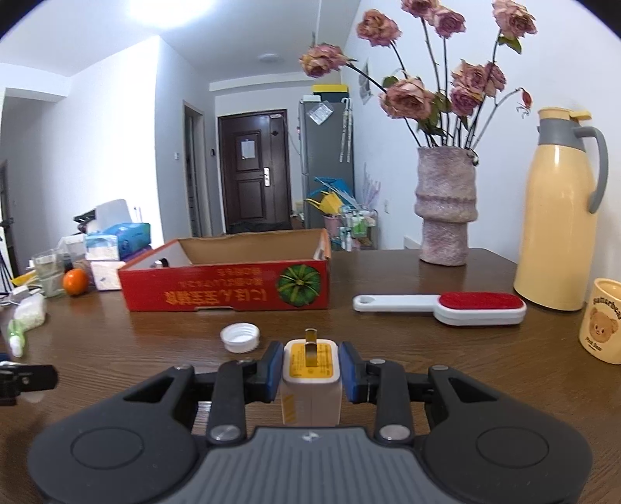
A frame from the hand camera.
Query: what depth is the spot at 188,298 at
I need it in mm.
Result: Roughly 386 millimeters.
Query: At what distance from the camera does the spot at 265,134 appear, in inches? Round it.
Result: Roughly 169 inches.
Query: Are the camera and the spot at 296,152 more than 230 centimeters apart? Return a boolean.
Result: True
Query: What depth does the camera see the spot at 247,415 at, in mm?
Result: Roughly 210 millimeters.
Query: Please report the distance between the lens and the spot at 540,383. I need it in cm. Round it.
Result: Roughly 20 centimeters.
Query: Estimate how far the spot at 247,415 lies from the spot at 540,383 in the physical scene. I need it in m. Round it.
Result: Roughly 0.27 meters.
